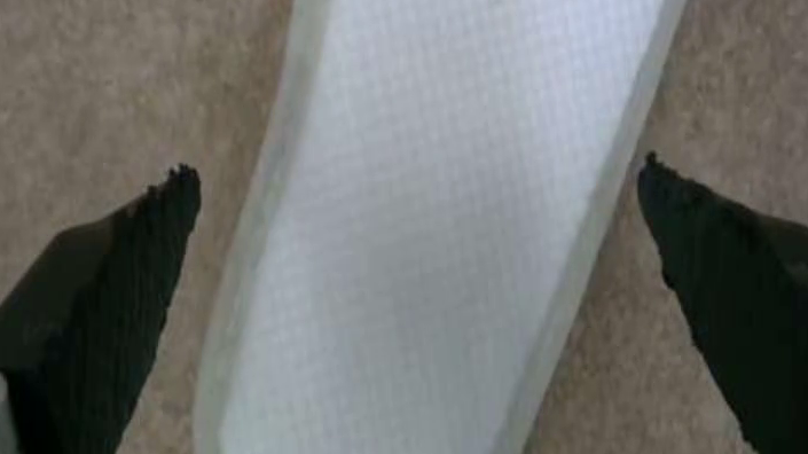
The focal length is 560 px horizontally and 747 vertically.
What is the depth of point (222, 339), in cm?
14.7
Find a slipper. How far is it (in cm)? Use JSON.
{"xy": [470, 156], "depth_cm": 13.9}
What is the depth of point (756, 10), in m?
0.155
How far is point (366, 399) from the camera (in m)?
0.139
